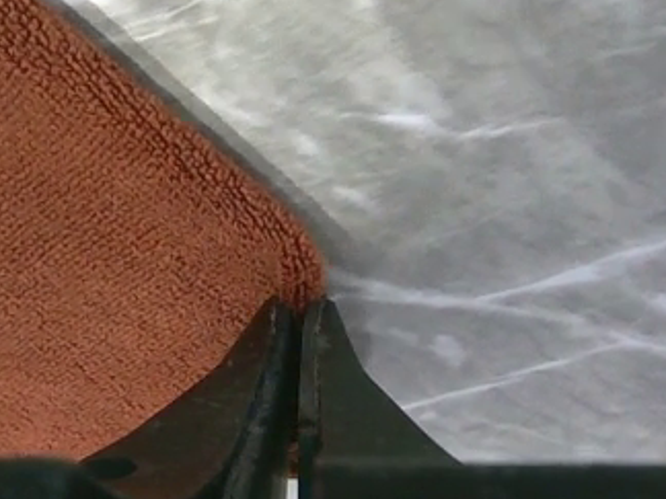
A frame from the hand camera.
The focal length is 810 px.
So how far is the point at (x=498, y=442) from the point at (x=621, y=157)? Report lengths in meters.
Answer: 0.071 meters.
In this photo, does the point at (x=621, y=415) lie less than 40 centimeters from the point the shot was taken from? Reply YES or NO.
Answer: YES.
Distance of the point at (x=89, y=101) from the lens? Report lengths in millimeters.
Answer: 127 millimeters.
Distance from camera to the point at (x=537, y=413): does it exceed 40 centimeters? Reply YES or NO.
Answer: NO.
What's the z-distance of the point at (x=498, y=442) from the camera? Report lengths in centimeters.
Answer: 17.1 centimeters.
